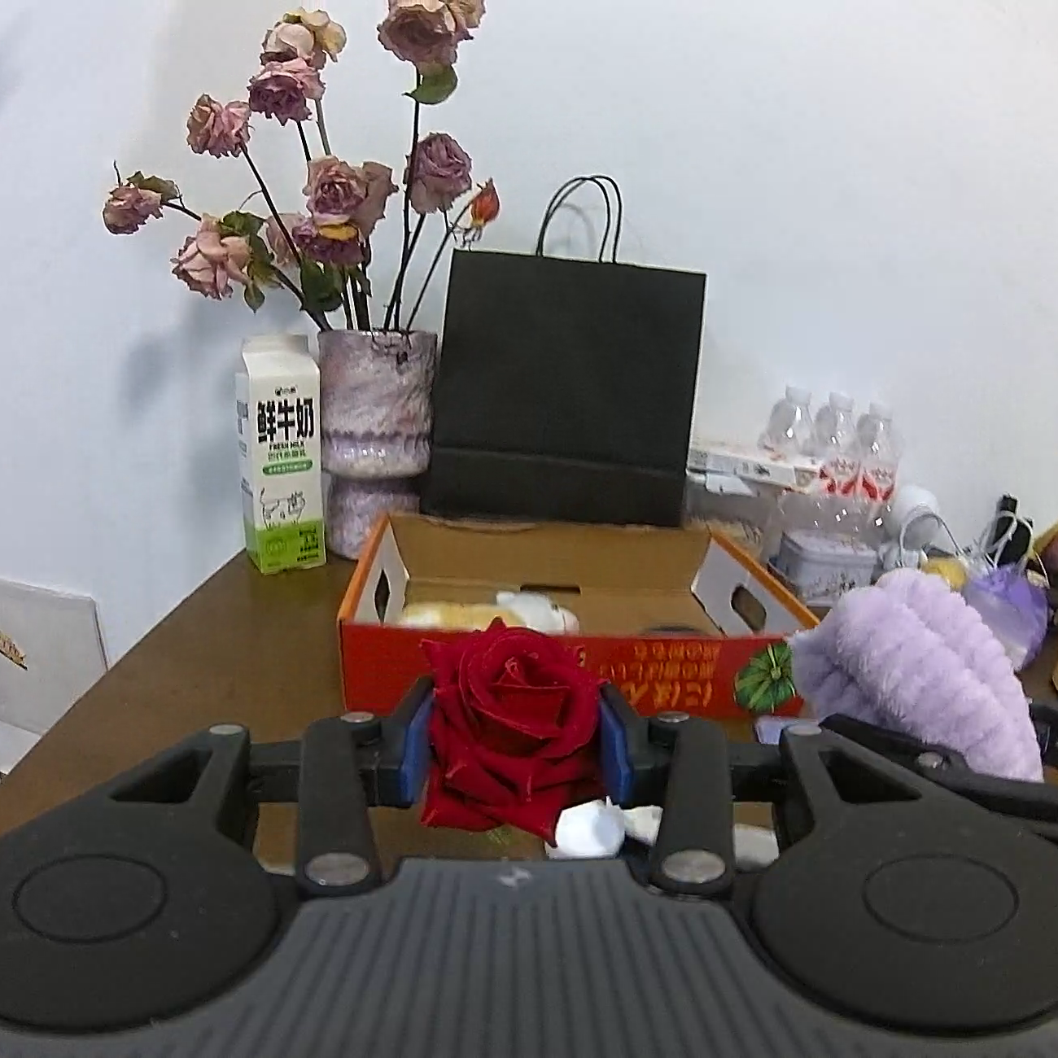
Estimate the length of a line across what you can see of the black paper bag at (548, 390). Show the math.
Actual span ≈ 24.7 cm
Endpoints: (437, 378), (693, 407)
Span in the image = √((693 - 437)² + (407 - 378)²) = 258 px
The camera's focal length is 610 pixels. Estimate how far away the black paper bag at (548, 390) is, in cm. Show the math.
Depth = focal length × actual span / span in the image = 610 × 24.7 / 258 = 58.4 cm
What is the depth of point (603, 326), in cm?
54.6
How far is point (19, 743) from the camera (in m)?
0.88
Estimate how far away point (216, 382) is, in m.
0.68
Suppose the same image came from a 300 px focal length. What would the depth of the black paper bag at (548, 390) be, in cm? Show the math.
Depth = focal length × actual span / span in the image = 300 × 24.7 / 258 = 28.7 cm
